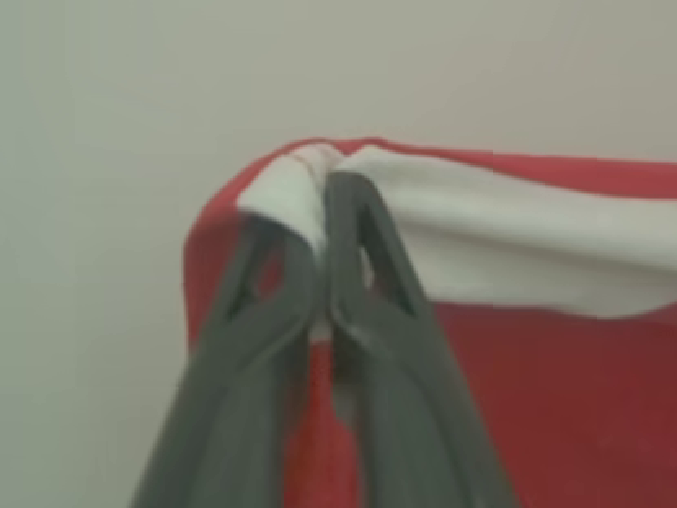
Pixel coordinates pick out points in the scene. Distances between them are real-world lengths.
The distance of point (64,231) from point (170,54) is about 6.4 cm.
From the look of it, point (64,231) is 23.9 cm from the camera.
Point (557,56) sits 29.4 cm from the camera.
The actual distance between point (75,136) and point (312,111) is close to 7.7 cm.
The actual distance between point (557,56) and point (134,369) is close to 19.0 cm.
